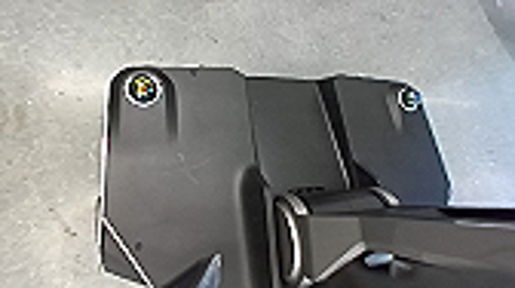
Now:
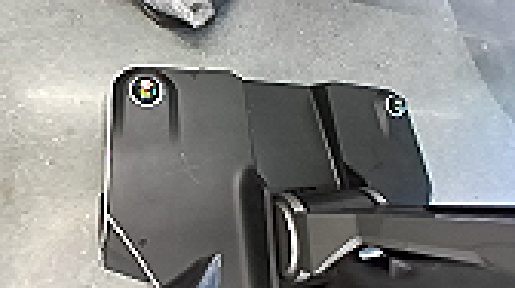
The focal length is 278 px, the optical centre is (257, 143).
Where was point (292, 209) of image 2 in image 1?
[295, 212]
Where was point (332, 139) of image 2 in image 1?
[341, 139]
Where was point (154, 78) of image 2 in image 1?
[152, 76]
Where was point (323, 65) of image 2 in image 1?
[332, 57]
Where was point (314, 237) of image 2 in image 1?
[316, 242]
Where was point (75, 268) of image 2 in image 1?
[82, 268]
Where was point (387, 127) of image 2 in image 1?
[400, 122]
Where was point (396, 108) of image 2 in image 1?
[410, 102]
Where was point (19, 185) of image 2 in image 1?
[27, 186]
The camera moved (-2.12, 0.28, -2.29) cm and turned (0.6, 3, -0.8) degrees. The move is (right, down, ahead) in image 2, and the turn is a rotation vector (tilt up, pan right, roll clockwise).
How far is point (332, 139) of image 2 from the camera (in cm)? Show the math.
In image 1: (341, 139)
Lens distortion: small
Without the rotation = (341, 139) rotated by (-0.6, -3, 0.8) degrees = (325, 143)
Shift in x = 325 - 332 = -7 px, too small to triangulate
Depth by eye ~ 59.0 cm
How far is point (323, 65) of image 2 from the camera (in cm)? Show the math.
In image 1: (332, 57)
Lens distortion: small
Without the rotation = (332, 57) rotated by (-0.6, -3, 0.8) degrees = (318, 62)
Shift in x = 318 - 323 = -5 px, too small to triangulate
Depth by eye ~ 100.2 cm
